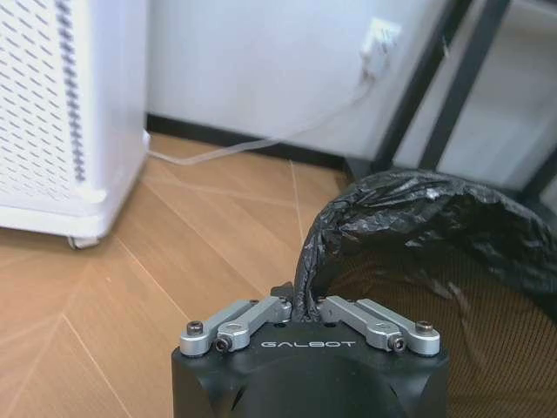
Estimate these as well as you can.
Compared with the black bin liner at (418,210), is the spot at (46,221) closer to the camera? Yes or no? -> no
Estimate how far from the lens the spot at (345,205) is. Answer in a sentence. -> From the lens, the spot at (345,205) is about 0.219 m away.
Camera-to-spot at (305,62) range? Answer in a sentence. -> From the viewpoint of this photo, the spot at (305,62) is 0.897 m away.
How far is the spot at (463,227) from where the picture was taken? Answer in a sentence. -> The spot at (463,227) appears at a camera distance of 0.246 m.
